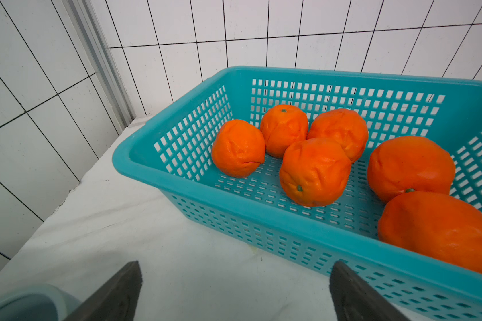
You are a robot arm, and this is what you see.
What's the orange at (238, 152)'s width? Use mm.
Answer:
~65 mm
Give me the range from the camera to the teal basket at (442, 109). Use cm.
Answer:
~22.6 cm
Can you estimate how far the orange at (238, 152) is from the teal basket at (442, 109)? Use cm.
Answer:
~24.5 cm
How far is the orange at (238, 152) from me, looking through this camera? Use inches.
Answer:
~8.6 in
